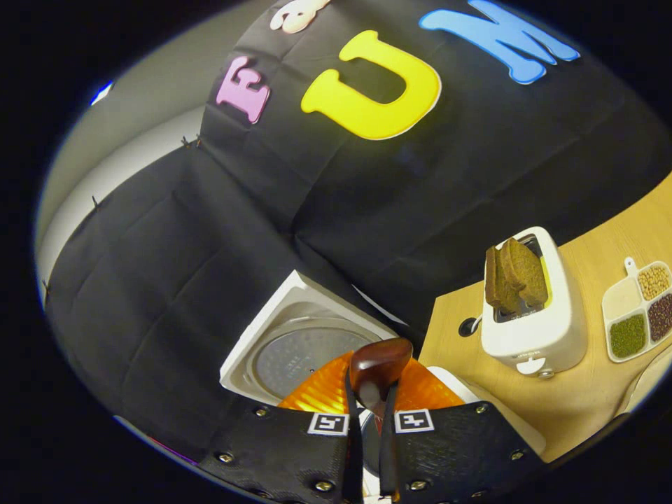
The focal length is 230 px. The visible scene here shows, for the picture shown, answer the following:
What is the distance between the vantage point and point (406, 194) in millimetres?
514

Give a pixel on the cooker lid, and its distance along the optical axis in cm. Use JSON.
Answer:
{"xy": [297, 350], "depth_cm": 25.4}

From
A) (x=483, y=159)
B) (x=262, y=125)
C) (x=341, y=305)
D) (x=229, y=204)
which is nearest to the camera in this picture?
(x=341, y=305)

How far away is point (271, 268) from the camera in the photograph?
0.789 metres

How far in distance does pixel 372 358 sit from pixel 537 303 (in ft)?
0.753

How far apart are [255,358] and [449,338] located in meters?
0.434

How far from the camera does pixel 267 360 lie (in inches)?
9.98

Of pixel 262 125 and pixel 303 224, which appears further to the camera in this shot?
pixel 303 224

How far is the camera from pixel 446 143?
1.243ft

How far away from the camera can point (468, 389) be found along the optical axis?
185mm

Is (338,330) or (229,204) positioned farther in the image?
(229,204)

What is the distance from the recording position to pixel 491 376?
0.278 metres

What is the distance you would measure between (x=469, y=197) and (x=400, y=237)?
9.09 inches

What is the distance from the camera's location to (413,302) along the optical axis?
73.1 centimetres

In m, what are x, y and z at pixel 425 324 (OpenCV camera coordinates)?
(0.332, 0.315, 0.772)

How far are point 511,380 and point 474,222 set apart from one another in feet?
1.314

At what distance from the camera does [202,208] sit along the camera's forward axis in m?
0.778

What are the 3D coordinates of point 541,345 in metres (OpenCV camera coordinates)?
(0.206, 0.111, 0.140)

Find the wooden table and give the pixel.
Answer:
(591, 399)

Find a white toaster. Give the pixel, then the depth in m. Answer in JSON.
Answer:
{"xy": [538, 329], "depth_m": 0.155}
